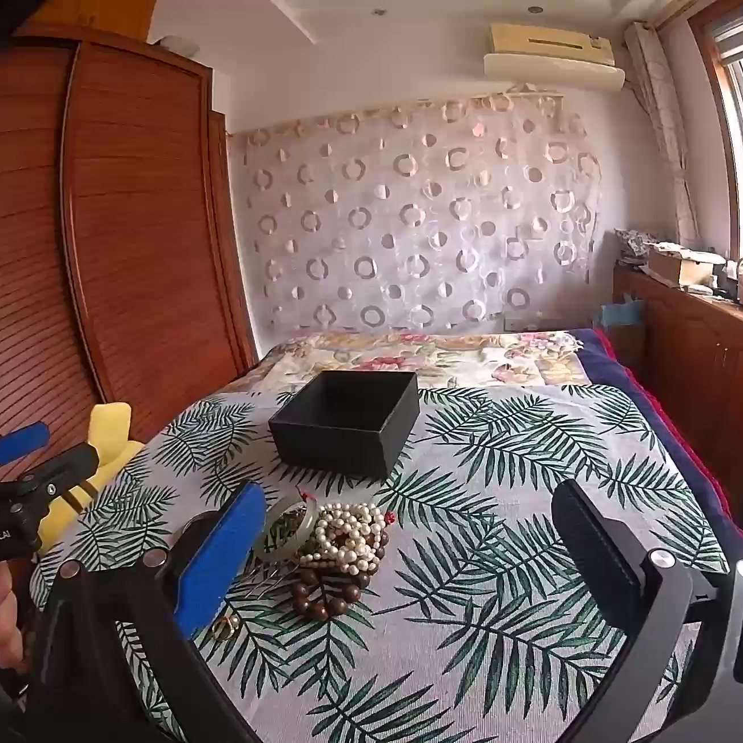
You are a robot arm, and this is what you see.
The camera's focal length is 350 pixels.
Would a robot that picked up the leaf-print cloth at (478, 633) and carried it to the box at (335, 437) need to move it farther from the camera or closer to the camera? Farther
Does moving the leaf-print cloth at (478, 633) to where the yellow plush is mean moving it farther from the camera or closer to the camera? Farther
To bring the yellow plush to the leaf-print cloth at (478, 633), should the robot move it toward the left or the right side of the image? Right
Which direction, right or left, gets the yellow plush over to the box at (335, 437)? Right
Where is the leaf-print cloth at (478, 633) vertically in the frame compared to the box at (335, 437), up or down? Down
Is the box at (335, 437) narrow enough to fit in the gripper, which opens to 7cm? No
